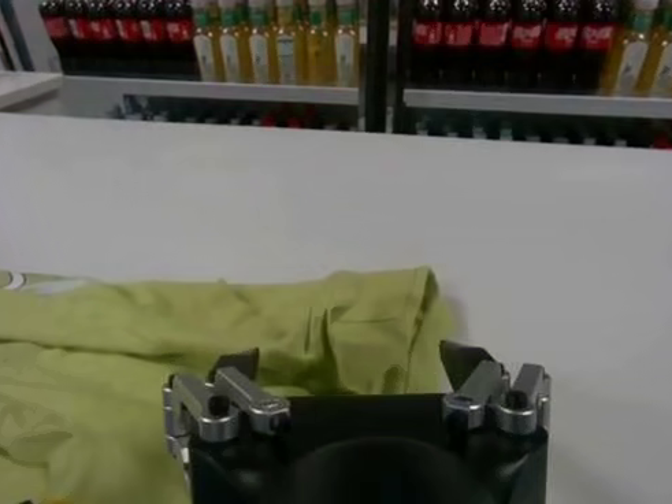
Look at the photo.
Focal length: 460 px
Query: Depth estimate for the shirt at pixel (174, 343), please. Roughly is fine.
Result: About 29 centimeters
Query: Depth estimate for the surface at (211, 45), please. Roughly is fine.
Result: About 113 centimeters
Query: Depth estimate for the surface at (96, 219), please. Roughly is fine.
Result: About 45 centimeters
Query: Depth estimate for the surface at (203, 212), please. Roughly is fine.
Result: About 46 centimeters
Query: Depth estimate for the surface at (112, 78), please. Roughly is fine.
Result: About 120 centimeters
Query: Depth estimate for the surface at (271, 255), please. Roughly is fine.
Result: About 40 centimeters
